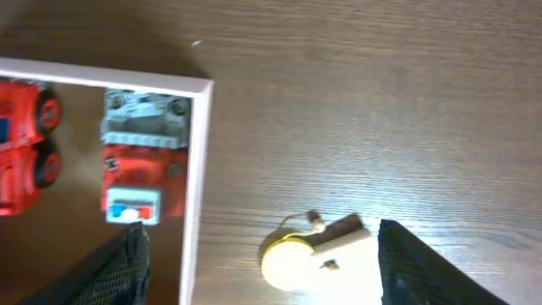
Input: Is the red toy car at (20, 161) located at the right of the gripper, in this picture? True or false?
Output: False.
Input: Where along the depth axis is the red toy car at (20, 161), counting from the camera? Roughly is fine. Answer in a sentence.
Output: The red toy car at (20, 161) has a depth from the camera of 9 inches.
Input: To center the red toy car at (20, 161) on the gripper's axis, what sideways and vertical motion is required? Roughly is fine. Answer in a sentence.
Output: In the gripper frame, pointing the fingers straight at the red toy car at (20, 161) calls for a shift of 6 inches to the left and 2 inches down.
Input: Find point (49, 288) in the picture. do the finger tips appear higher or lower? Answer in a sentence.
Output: The finger tips are higher in the picture.
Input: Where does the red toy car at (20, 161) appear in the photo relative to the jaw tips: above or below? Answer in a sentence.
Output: The red toy car at (20, 161) appears above the jaw tips in the photo.
